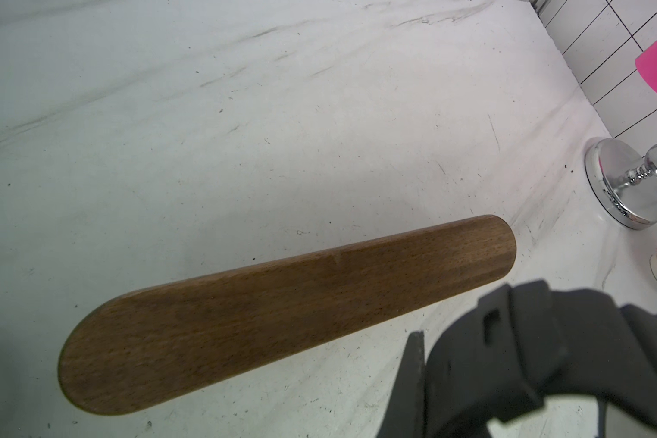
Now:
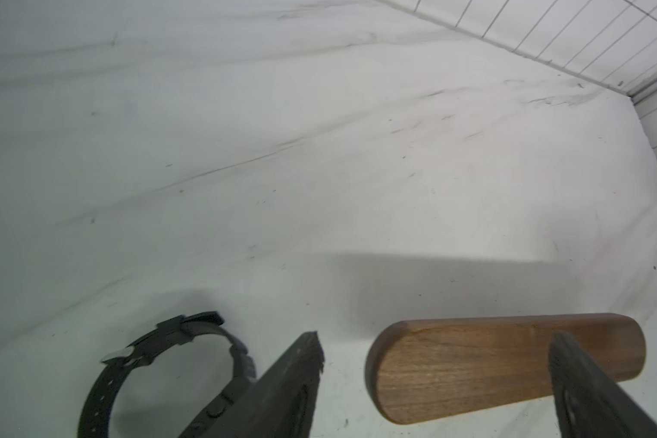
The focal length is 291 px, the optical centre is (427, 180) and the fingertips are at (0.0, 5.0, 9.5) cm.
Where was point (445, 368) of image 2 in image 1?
[191, 329]
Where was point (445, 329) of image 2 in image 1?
[186, 283]
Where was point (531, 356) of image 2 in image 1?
[340, 286]
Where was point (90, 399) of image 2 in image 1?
out of view
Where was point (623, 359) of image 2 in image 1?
[483, 260]
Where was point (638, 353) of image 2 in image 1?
[504, 249]
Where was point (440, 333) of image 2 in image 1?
[176, 290]
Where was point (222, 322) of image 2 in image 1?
out of view
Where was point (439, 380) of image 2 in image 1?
[182, 346]
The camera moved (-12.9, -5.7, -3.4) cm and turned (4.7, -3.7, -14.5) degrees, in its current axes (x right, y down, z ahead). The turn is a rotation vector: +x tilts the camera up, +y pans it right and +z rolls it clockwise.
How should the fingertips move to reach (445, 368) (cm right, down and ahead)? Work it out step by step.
Match in image 1: (191, 329)
Lens distortion: small
Corrected for the turn = (191, 329) rotated by (-4.7, 3.7, 14.5) degrees = (181, 289)
Shift in x = 181 - 445 = -264 px
Pixels from centre = 181 - 427 = -246 px
Depth = (focal length * move right - pixels from centre * move ahead) / shift = (291 * (-12.9) - (-246) * (-3.4)) / (-264) = (-3753.9 - 836.4) / (-264) = -4590.3 / (-264) = 17.4 cm
Right of the camera: about 1.0 cm
Down from the camera: about 10.5 cm
From the fingertips = (right, down, depth) - fingertips = (1.0, 10.5, 17.4) - (0.0, 5.0, 9.5) = (1.0, 5.5, 7.9) cm
Would the fingertips close on that exact spot? no
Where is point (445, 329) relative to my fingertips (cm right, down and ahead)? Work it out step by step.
Match in image 1: (186, 283)
Lens distortion: small
Corrected for the turn = (186, 283) rotated by (-4.7, 3.7, 14.5) degrees = (191, 244)
Shift in x = 191 - 445 = -254 px
Pixels from centre = 191 - 427 = -236 px
Depth = (focal length * move right - pixels from centre * move ahead) / shift = (291 * (-12.9) - (-236) * (-3.4)) / (-254) = (-3753.9 - 802.4) / (-254) = -4556.3 / (-254) = 17.9 cm
Right of the camera: about 1.1 cm
Down from the camera: about 8.5 cm
From the fingertips = (right, down, depth) - fingertips = (1.1, 8.5, 17.9) - (0.0, 5.0, 9.5) = (1.1, 3.5, 8.4) cm
Would the fingertips close on that exact spot? no
